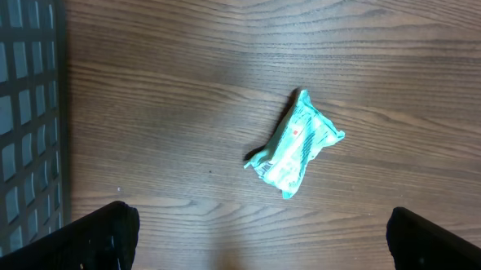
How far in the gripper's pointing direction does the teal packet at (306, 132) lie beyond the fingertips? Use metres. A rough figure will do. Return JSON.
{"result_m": 0.21}
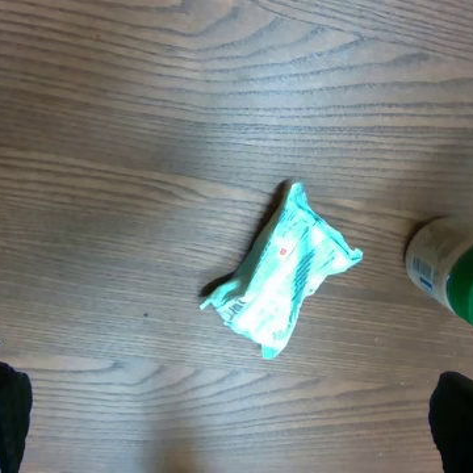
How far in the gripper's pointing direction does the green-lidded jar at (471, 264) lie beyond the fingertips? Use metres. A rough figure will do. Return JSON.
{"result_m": 0.18}
